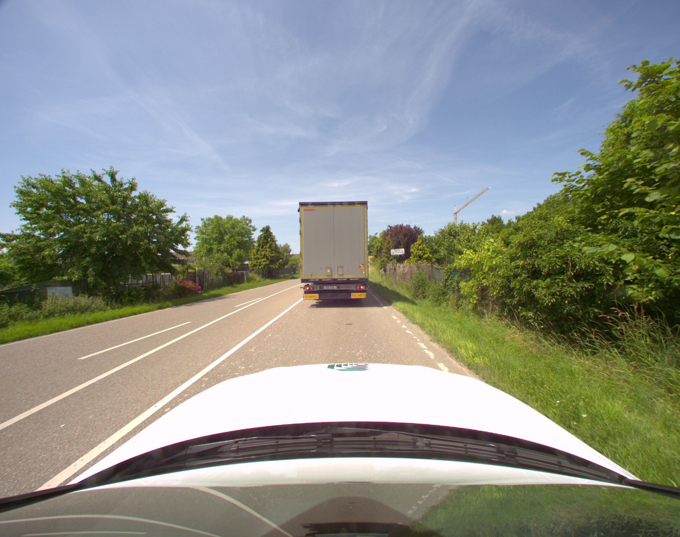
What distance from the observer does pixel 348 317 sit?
298 inches

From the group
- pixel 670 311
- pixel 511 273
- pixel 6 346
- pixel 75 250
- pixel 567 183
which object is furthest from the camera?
pixel 75 250

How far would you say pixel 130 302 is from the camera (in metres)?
12.4

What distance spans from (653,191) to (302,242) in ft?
27.3

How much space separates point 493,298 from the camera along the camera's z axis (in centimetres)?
656

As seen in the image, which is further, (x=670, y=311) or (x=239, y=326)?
(x=239, y=326)

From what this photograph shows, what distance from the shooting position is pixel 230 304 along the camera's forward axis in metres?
11.6

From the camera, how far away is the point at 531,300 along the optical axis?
4843 mm

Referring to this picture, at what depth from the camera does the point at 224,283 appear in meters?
24.3

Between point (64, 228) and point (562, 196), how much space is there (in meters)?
16.4

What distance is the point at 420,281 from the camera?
1143cm

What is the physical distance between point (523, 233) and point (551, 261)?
652 millimetres

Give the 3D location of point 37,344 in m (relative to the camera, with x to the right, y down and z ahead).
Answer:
(-7.29, 1.83, 6.05)

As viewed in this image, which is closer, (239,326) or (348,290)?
(239,326)

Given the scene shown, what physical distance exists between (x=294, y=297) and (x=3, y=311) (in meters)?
9.57

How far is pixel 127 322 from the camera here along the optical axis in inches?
332

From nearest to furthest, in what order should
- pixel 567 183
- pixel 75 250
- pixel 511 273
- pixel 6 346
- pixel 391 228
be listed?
1. pixel 567 183
2. pixel 511 273
3. pixel 6 346
4. pixel 75 250
5. pixel 391 228

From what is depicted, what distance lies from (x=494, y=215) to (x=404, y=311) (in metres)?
47.5

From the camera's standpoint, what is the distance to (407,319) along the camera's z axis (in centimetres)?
714

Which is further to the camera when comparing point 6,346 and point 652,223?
point 6,346

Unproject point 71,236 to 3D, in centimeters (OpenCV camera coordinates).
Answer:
(-1149, -128, 1070)

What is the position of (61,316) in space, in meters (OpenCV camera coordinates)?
(-10.18, 1.74, 9.15)

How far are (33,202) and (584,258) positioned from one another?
714 inches
